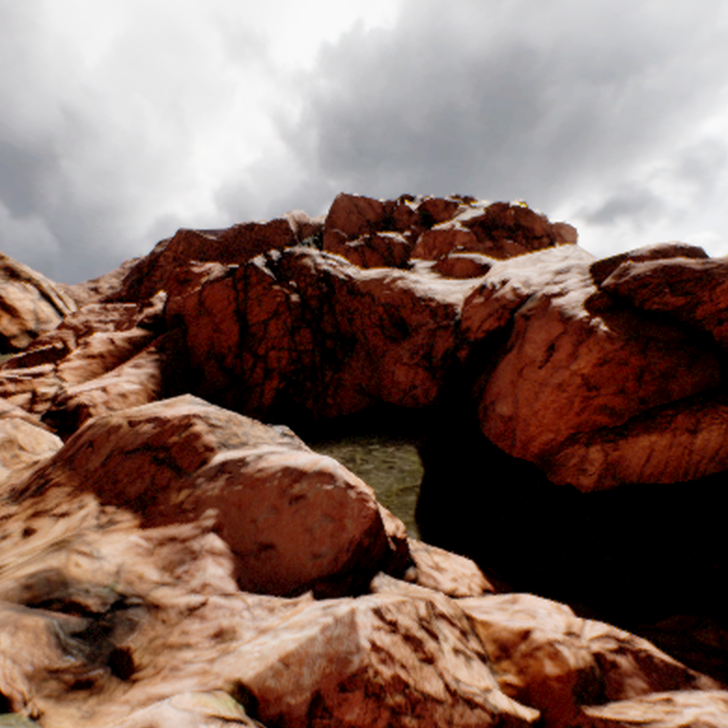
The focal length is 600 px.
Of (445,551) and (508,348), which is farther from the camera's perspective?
(508,348)

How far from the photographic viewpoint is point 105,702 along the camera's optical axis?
32.4 ft

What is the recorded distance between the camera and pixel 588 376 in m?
24.4

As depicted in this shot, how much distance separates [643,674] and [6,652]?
13916 millimetres

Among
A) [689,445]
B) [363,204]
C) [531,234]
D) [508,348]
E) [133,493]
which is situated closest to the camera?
[133,493]

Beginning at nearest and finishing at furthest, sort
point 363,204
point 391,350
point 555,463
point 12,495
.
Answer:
point 12,495
point 555,463
point 391,350
point 363,204

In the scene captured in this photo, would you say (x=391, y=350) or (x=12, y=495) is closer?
(x=12, y=495)

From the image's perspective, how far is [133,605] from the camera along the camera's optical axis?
1170cm

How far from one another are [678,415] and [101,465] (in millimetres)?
20102

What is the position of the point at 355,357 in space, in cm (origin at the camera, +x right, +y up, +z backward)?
(-62, 32, -3709)

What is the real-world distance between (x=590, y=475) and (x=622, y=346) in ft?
16.6

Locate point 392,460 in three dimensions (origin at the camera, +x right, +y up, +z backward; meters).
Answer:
(1.29, -4.56, -27.96)

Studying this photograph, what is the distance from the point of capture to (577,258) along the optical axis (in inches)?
1364

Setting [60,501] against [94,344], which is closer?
[60,501]

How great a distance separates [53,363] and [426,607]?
31678mm

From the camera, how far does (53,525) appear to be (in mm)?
14522

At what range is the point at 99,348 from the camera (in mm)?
36823

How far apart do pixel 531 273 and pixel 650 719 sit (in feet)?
78.4

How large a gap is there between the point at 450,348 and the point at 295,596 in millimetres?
23081

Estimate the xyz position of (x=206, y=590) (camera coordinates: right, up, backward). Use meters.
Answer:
(-3.38, -4.86, -12.22)

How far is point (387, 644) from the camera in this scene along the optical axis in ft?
35.6

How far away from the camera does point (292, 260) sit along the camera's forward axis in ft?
132

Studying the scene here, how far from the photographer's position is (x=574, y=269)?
100 ft
